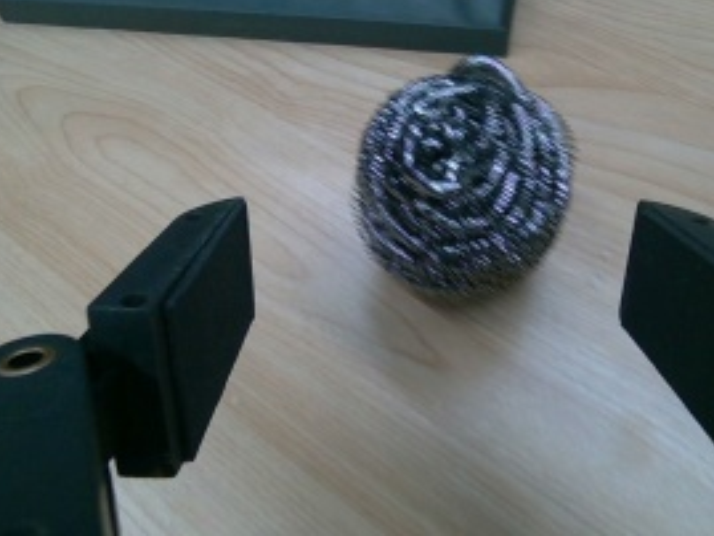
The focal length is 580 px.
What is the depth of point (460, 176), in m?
0.130
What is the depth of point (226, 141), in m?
0.210
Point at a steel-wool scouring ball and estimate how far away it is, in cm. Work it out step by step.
Location: (465, 157)
Endpoints: (380, 263), (541, 101)
Size in pixels = sqrt((541 - 380)^2 + (263 - 101)^2) = 228 px
Actual size ≈ 5.5 cm
Depth = focal length * actual size / size in pixels = 580 * 5.5 / 228 = 14.0 cm
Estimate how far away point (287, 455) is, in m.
0.146
